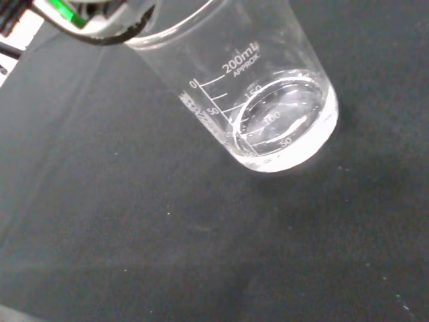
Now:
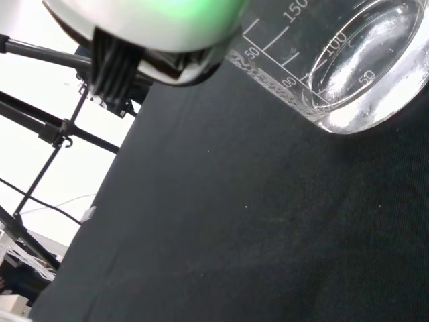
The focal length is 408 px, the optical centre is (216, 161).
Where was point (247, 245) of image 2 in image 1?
[173, 247]
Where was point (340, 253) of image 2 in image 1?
[261, 260]
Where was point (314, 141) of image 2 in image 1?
[232, 167]
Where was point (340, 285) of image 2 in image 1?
[262, 283]
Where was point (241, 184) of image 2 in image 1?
[160, 191]
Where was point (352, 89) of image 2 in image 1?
[277, 142]
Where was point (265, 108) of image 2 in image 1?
[179, 125]
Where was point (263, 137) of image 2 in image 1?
[179, 152]
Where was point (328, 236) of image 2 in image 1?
[250, 246]
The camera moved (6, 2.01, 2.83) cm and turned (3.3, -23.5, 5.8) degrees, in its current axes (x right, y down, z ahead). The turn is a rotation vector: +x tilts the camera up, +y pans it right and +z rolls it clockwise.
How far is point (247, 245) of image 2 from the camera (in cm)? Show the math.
Match in image 1: (173, 247)
Lens distortion: small
With the camera's turn undone = (173, 247) rotated by (-3.3, 23.5, -5.8) degrees = (356, 272)
Disparity in x = 356 - 247 = 109 px
Pixels from centre = 356 - 216 = 140 px
Depth = (focal length * move right - pixels from centre * move ahead) / disparity = (408 * 6 - 140 * 2.83) / 109 = (2448 - 396.2) / 109 = 2051.8 / 109 = 18.8 cm
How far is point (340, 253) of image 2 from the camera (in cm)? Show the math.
Match in image 1: (261, 260)
Lens distortion: small
With the camera's turn undone = (261, 260) rotated by (-3.3, 23.5, -5.8) degrees = (466, 287)
Disparity in x = 466 - 340 = 126 px
Pixels from centre = 466 - 216 = 250 px
Depth = (focal length * move right - pixels from centre * move ahead) / disparity = (408 * 6 - 250 * 2.83) / 126 = (2448 - 707.5) / 126 = 1740.5 / 126 = 13.8 cm
